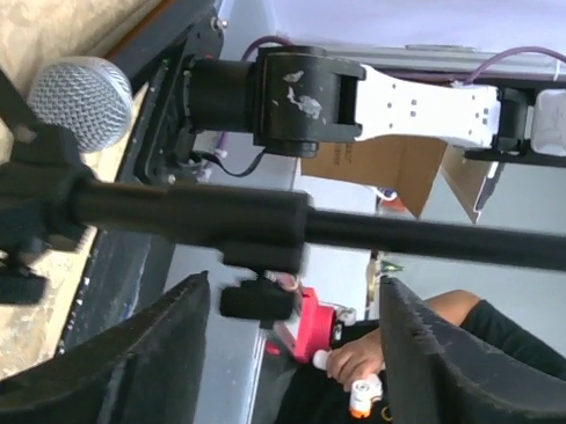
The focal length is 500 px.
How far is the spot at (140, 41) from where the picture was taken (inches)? 12.5 in
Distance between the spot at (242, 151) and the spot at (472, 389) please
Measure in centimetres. 58.8 cm
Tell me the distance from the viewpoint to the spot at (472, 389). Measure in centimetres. 6.5 cm
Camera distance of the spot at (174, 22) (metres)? 0.362 m
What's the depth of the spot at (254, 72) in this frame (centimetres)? 41.3 cm
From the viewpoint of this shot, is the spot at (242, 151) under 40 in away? yep
